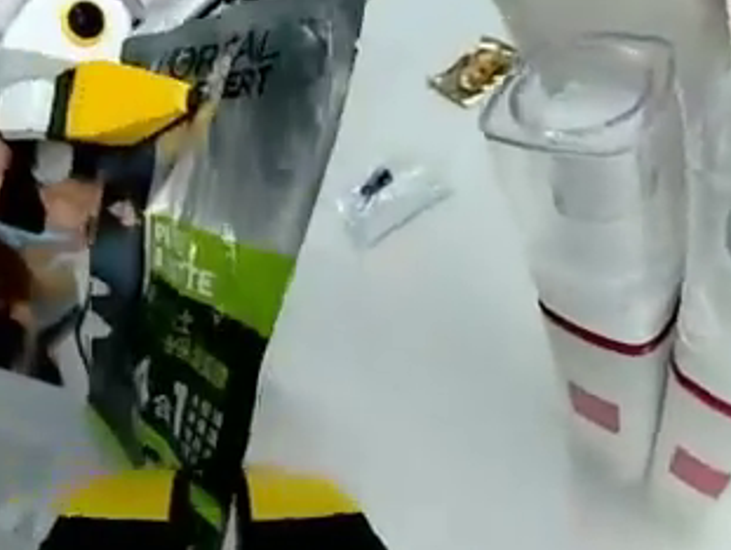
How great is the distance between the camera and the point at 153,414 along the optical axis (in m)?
0.135

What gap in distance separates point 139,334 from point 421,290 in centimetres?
12.8

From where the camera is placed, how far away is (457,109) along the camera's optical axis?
311 mm

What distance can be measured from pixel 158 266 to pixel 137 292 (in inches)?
0.65

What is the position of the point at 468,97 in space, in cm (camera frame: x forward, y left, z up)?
(31.2, -7.4, 11.3)

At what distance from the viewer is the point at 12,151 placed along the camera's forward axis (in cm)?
20.3

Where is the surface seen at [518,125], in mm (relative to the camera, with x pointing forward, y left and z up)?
(67, -23, 20)

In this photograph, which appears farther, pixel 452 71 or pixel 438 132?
pixel 452 71

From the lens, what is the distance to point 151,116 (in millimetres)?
129

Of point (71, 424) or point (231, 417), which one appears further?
point (71, 424)

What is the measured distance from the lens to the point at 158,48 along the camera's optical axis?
15.2 centimetres

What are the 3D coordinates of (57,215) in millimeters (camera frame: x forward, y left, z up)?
(218, 155, 30)

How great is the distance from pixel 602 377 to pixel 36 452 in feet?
0.942

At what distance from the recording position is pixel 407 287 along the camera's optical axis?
0.765 ft

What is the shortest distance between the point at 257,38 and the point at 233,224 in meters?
0.048

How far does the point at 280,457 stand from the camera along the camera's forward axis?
200 millimetres

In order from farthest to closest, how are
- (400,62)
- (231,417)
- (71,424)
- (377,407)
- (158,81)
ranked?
1. (400,62)
2. (71,424)
3. (377,407)
4. (158,81)
5. (231,417)

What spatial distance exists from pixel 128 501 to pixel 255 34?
0.113 m

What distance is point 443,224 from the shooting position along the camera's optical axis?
0.249 meters

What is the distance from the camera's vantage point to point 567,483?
0.140m

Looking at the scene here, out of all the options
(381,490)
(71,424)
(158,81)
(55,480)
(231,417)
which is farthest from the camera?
(71,424)

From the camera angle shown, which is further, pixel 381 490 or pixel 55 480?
pixel 55 480

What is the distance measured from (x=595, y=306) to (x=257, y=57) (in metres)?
0.093
